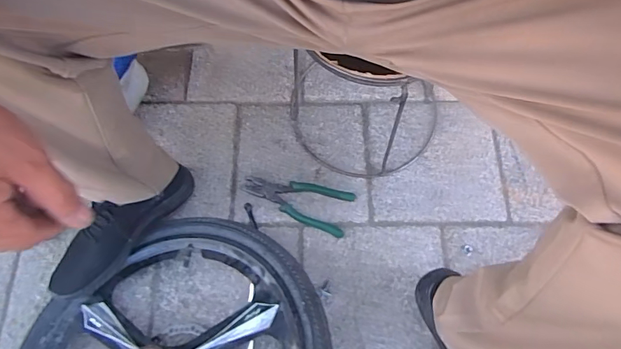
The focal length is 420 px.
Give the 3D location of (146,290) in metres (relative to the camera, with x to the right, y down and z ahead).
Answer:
(-0.279, 0.197, 0.711)

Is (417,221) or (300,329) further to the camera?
(417,221)

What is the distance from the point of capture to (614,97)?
1.003 ft

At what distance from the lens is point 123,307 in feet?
2.311

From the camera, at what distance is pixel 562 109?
33.4cm

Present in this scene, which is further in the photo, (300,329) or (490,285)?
(300,329)

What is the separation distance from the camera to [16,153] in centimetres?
28.1

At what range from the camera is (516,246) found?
73.5 centimetres

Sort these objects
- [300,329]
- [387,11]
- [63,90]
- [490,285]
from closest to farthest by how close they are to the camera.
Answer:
1. [387,11]
2. [63,90]
3. [490,285]
4. [300,329]

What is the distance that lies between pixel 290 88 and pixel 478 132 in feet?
1.238

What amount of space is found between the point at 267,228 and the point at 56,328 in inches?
14.18

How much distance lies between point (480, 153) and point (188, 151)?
1.815ft

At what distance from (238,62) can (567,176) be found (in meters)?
0.681

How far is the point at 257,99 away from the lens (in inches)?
33.28

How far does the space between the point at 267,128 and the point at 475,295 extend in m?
0.474

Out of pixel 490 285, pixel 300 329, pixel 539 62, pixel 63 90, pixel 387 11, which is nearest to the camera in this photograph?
pixel 539 62

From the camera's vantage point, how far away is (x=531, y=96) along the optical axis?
1.149 ft

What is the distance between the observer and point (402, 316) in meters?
0.697

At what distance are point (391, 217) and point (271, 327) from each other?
0.290m

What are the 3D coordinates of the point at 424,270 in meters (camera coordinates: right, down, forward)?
(0.197, 0.165, 0.723)

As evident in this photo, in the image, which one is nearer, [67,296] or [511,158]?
[67,296]

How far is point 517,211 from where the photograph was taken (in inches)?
29.83

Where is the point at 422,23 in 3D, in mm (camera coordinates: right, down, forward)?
(102, -137, 382)
